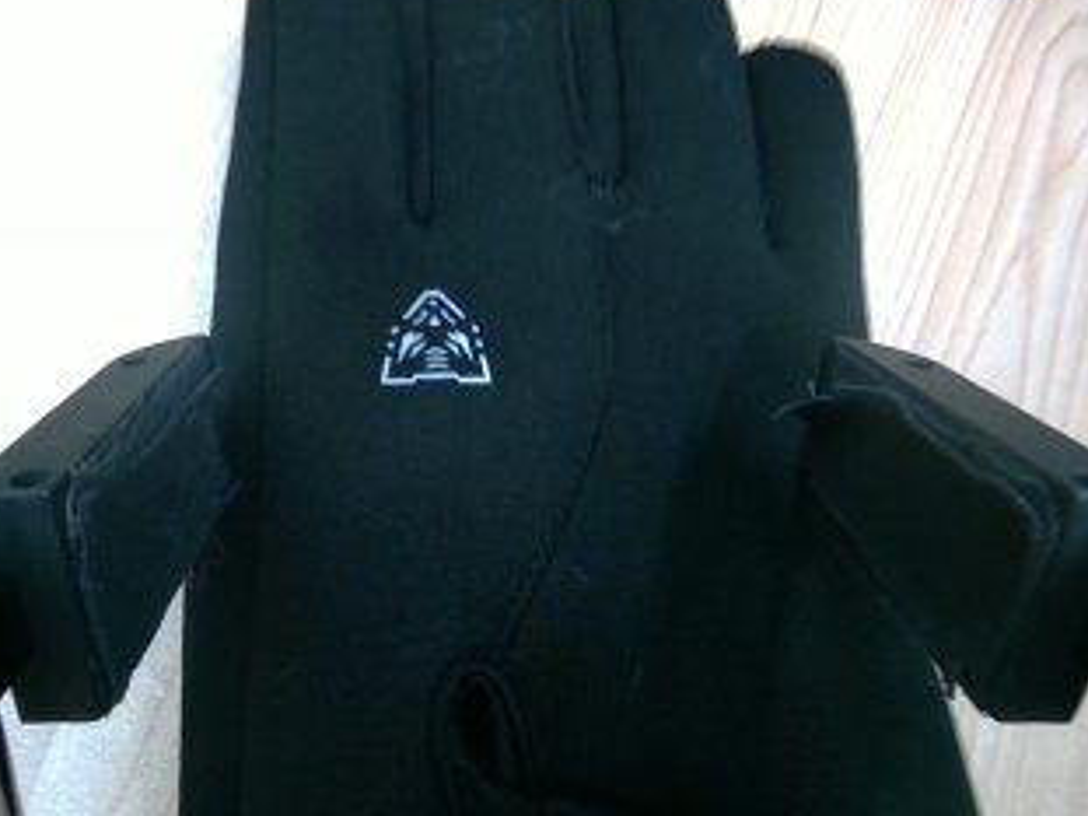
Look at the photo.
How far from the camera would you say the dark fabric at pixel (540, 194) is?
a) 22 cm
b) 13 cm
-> b)
